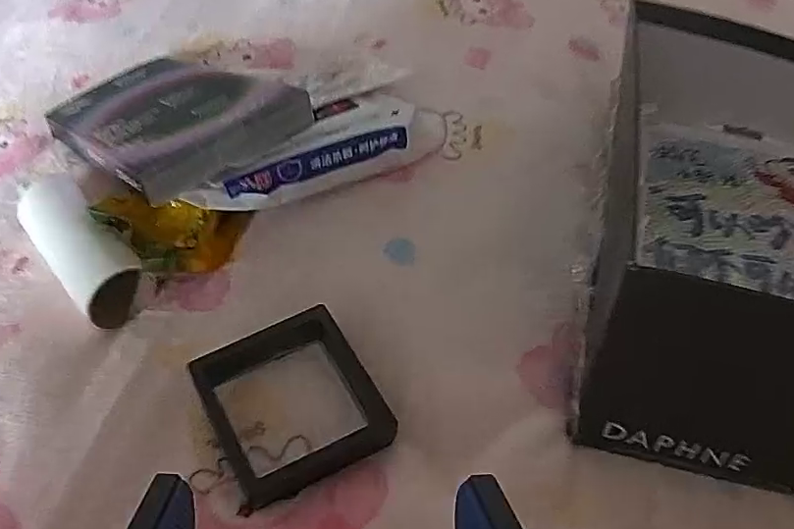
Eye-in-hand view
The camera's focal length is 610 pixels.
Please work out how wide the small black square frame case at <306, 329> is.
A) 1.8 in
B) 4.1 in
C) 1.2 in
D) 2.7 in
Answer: D) 2.7 in
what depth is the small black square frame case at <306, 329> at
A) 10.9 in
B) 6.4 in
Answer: A) 10.9 in
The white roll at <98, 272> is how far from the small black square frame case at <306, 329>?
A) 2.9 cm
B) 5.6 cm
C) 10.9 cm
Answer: C) 10.9 cm
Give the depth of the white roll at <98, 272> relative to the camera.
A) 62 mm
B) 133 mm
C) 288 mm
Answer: C) 288 mm
